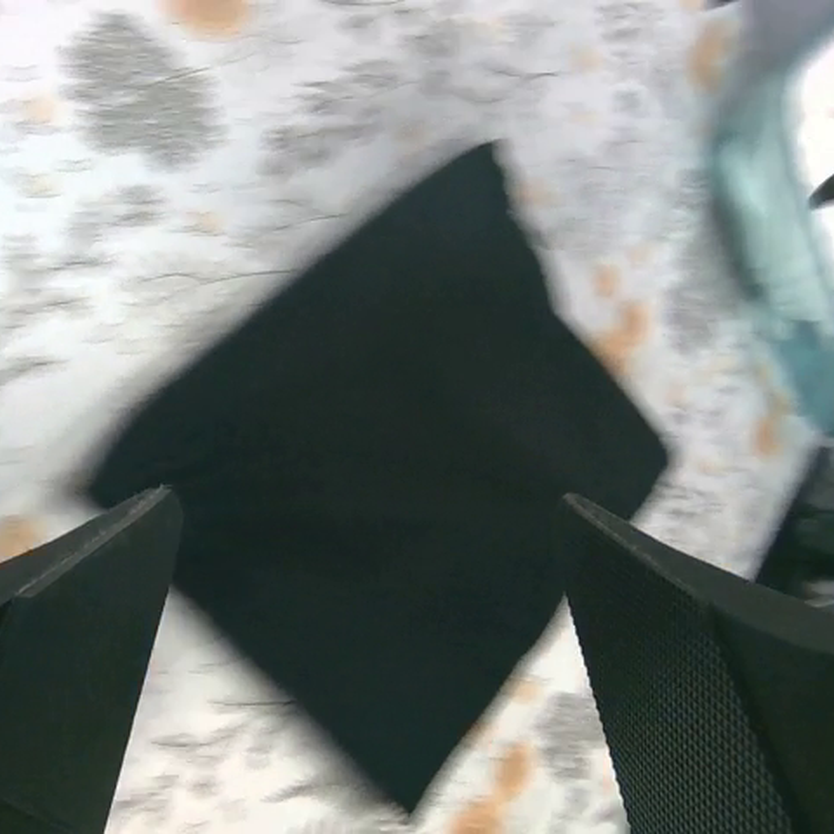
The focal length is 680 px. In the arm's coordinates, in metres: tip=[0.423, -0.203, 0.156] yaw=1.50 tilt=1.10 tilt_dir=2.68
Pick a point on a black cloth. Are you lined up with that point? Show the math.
Black cloth: at (370, 452)
Spot straight below the gripper: (146, 496)
Offset right in the picture ~ 0.104 m
Offset up in the picture ~ 0.020 m
Picture right, in the arm's axes = (cos(yaw), sin(yaw)) = (cos(1.50), sin(1.50)) = (0.071, 0.997)
Picture up, in the arm's axes = (-sin(yaw), cos(yaw)) = (-0.997, 0.071)
Move = offset right * picture right + offset up * picture up = 0.104 * (0.071, 0.997) + 0.020 * (-0.997, 0.071) = (-0.013, 0.105) m
Target = tip + move = (0.423, -0.203) + (-0.013, 0.105) = (0.410, -0.098) m
Distance to move = sqrt((-0.013)**2 + 0.105**2) = 0.106 m
Lined up (within 0.02 m)? 0.106 >= 0.02, so no
